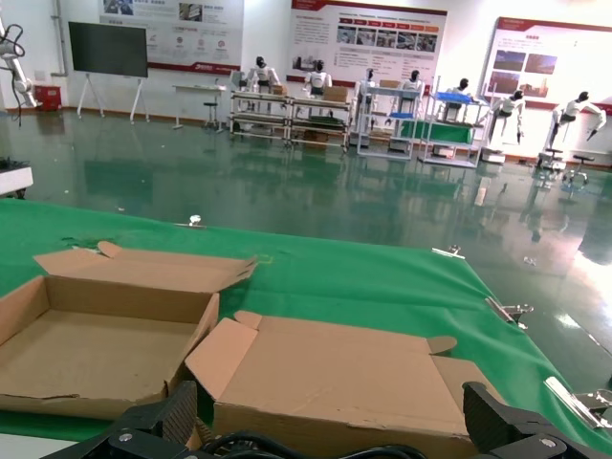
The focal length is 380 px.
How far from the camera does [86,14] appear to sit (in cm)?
561.6

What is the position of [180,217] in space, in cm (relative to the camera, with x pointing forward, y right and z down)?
(295.0, -100.7, -11.5)

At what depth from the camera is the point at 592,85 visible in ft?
18.15

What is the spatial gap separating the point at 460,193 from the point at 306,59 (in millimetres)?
3220

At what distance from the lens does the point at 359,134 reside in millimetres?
5678

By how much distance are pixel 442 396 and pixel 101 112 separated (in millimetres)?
7119

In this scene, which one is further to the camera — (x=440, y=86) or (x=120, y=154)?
(x=440, y=86)

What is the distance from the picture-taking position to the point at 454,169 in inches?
212.82

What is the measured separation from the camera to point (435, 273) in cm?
74.1

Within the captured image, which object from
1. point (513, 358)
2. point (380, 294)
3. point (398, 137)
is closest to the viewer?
point (513, 358)

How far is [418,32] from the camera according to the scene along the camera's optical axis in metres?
5.60

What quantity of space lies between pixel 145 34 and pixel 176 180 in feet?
10.66

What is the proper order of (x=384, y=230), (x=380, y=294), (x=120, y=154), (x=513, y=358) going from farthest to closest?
(x=120, y=154) → (x=384, y=230) → (x=380, y=294) → (x=513, y=358)

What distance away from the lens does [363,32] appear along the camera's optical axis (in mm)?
5657

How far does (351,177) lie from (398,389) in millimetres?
4235

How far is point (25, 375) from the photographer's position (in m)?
0.39

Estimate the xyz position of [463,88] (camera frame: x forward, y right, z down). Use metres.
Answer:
(5.588, 2.331, -2.158)

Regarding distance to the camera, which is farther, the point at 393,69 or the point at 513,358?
the point at 393,69

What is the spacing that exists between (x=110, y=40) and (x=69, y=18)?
713 mm

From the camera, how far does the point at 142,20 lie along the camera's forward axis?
5.61 metres

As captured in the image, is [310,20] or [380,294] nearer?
[380,294]

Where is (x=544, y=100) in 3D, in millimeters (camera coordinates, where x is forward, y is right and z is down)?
(5668, 3617, -2007)

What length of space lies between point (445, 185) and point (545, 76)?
276.1 cm
